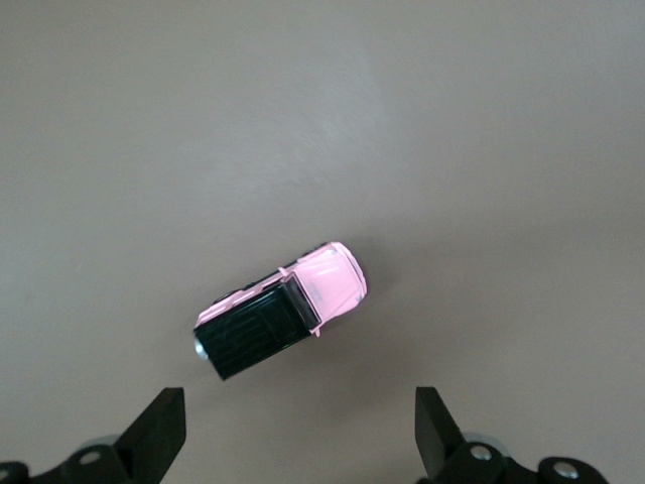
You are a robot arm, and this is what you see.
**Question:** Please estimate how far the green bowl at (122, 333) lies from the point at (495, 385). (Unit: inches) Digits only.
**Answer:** not visible

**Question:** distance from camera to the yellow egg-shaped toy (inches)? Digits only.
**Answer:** yellow egg-shaped toy not visible

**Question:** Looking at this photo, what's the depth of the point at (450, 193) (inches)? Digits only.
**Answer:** 12.1

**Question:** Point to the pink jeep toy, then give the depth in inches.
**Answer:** (282, 312), 10.3 inches

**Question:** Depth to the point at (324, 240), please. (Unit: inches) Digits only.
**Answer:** 12.2

